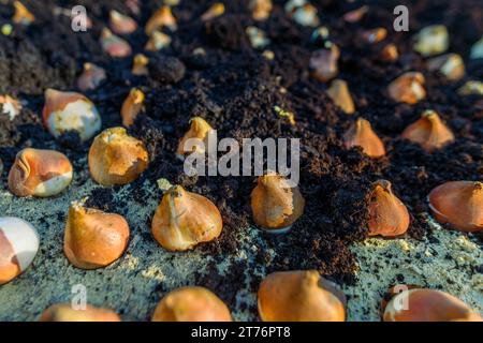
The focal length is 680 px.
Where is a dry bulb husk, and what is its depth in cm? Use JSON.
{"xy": [299, 298], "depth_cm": 29.2}
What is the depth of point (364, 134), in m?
0.38
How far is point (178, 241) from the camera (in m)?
0.33
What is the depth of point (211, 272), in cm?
32.4
